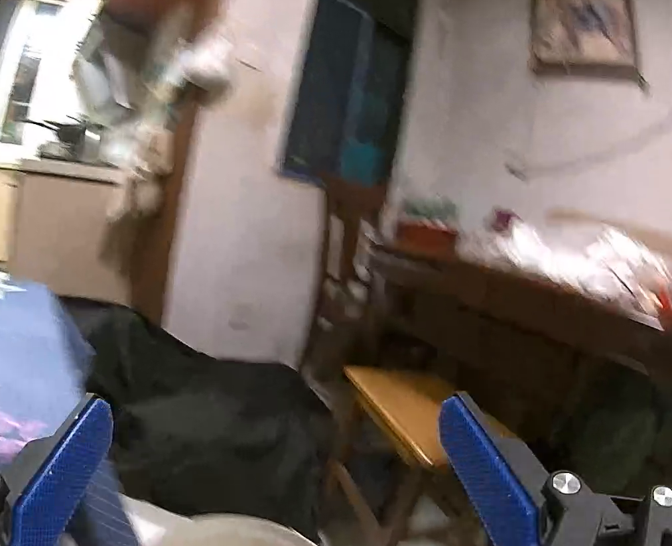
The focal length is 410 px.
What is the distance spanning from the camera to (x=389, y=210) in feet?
6.856

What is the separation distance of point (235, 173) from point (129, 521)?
1241 mm

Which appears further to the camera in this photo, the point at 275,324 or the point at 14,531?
the point at 275,324

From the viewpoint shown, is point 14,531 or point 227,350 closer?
point 14,531

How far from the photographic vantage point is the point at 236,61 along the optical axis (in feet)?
4.278

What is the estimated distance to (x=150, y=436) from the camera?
0.842 meters

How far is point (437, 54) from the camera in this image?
2107 mm

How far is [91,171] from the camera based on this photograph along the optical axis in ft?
4.256

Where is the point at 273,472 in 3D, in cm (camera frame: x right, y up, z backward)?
(-14.3, -49.5, -92.3)

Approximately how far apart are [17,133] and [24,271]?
2.232m

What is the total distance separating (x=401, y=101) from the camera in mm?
2114

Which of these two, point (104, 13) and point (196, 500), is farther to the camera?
point (104, 13)

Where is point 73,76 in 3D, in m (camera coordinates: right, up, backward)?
(-2.123, 1.683, -2.612)

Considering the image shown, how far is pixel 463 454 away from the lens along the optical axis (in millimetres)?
107

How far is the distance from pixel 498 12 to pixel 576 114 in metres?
0.793

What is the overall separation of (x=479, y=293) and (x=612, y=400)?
2.389ft

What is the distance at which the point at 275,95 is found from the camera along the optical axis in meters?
1.455

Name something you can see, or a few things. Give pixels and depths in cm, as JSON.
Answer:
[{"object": "long dark sideboard", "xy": [542, 305], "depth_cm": 60.8}, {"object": "wooden stool", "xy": [400, 410], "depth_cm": 69.7}]
